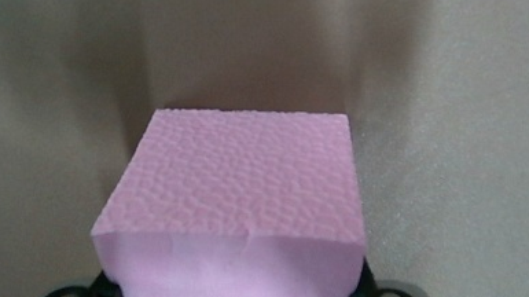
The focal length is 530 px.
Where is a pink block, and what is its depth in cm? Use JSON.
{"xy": [228, 233], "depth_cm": 11.4}
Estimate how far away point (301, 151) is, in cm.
14.4
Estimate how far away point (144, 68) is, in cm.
16.5
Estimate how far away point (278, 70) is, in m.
0.163
